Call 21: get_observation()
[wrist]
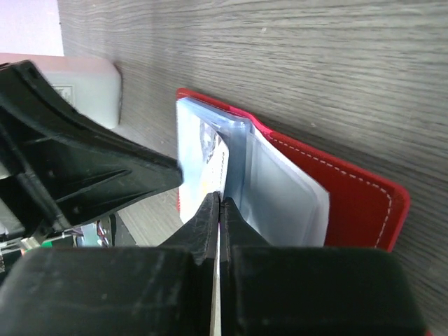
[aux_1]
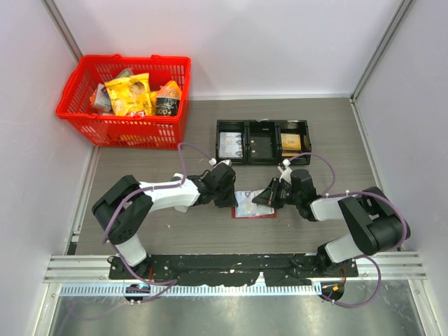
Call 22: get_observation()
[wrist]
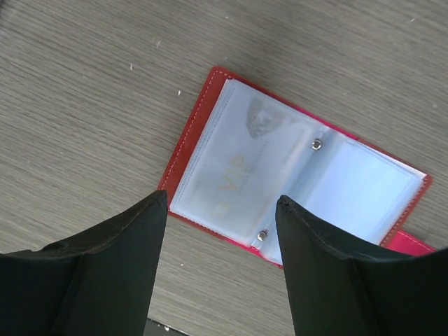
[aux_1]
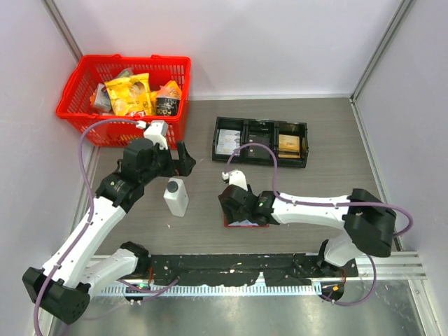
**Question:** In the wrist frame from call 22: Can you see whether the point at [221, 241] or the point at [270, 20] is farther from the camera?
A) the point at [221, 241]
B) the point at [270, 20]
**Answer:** A

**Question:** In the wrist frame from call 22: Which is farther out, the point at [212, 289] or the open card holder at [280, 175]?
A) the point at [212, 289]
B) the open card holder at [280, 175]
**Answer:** A

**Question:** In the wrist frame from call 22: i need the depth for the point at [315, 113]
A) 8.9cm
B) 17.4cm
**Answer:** B

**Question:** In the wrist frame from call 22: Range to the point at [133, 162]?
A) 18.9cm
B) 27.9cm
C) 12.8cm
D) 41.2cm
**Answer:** A

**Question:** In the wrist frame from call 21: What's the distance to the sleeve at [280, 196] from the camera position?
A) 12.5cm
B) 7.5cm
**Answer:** A

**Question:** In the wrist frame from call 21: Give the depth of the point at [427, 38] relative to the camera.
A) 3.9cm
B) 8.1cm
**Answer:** B

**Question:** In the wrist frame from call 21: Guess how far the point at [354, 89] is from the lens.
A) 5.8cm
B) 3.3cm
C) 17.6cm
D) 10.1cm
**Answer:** D

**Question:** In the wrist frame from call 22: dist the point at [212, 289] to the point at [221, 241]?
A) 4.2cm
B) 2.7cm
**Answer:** A

